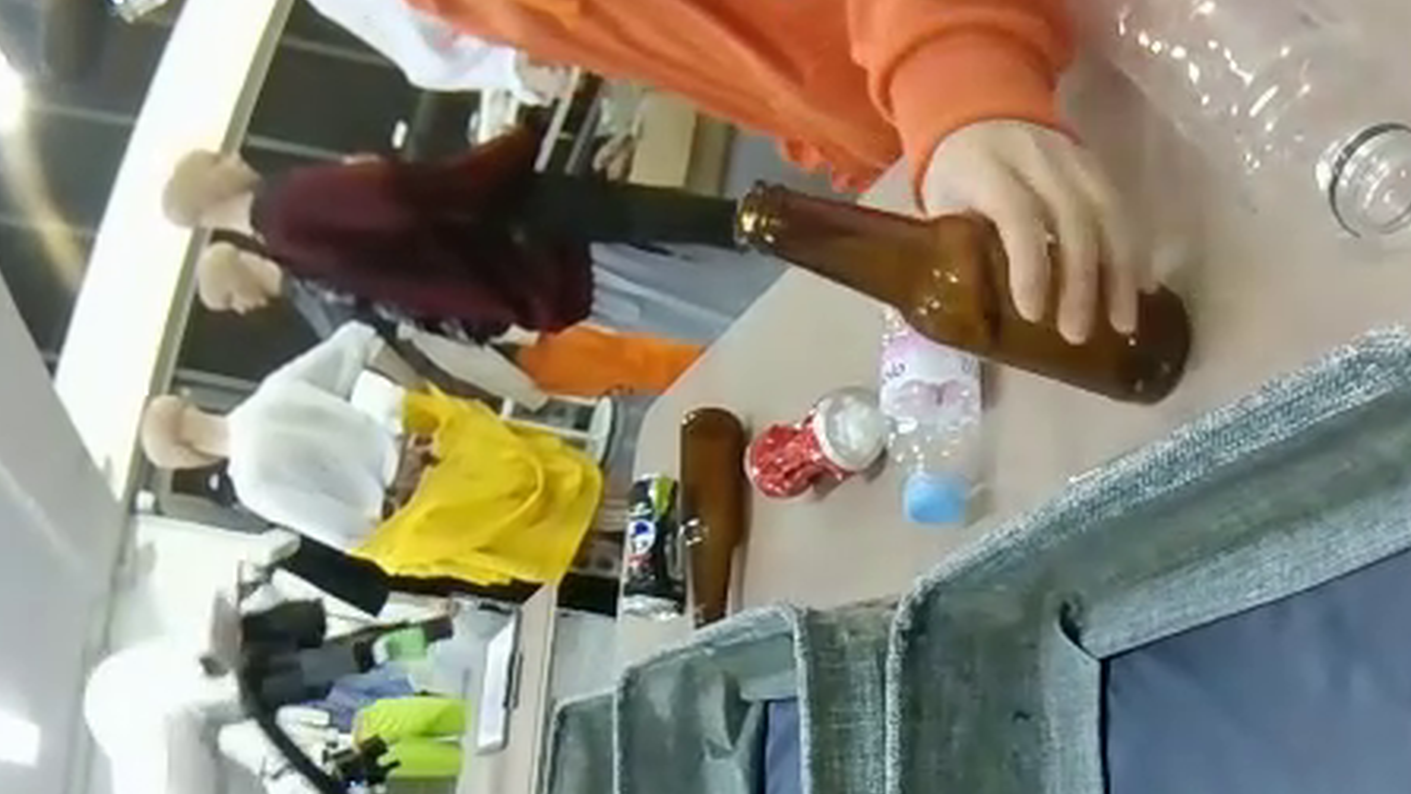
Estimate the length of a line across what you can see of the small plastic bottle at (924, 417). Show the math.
Real size ≈ 5.1 cm
Edge pixels: (884, 417), (979, 417)
Size in the image = 979 - 884 = 95 px
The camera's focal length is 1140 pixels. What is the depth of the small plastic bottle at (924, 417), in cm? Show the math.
Depth = focal length · real size / size in the image = 1140 · 5.1 / 95 = 61.2 cm
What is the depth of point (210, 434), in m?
2.35
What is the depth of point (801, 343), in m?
0.88
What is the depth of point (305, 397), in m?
2.41
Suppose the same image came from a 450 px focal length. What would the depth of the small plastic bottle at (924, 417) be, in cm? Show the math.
Depth = focal length · real size / size in the image = 450 · 5.1 / 95 = 24.2 cm
